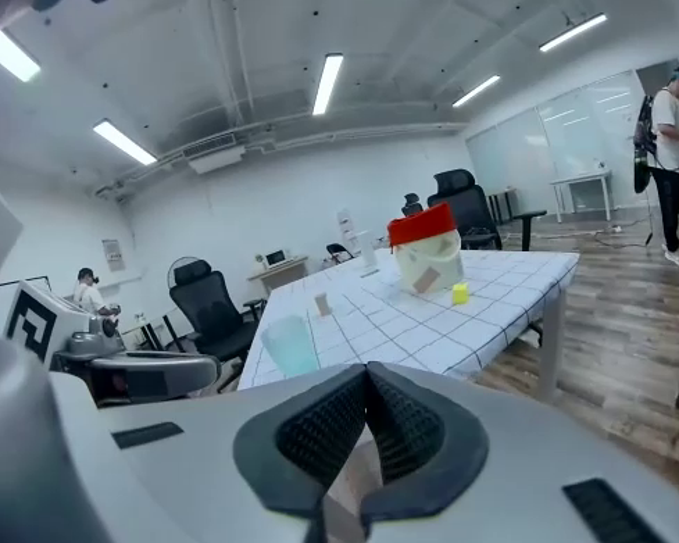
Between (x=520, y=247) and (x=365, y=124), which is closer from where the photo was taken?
(x=520, y=247)

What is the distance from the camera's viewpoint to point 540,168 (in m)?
2.983

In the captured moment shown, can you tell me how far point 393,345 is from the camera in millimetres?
355

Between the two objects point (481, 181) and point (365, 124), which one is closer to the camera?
point (365, 124)

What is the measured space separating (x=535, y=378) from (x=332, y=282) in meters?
1.154

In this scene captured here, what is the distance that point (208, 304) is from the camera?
1809mm

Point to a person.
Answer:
(672, 152)

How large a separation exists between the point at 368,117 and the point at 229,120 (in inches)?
114.54

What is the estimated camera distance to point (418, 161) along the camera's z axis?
458.5 cm

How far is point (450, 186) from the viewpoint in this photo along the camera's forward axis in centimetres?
128.8

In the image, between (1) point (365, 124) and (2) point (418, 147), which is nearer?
(1) point (365, 124)

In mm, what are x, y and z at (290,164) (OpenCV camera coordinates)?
(-1038, -2173, 4007)

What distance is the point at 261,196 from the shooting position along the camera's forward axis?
3.950m

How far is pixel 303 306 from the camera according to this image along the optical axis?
2.555 feet

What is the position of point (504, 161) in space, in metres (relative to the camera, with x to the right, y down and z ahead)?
(3.949, -2.659, 3.763)

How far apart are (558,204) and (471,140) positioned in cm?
306.4

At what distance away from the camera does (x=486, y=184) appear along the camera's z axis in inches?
177.14

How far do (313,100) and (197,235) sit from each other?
3460 millimetres
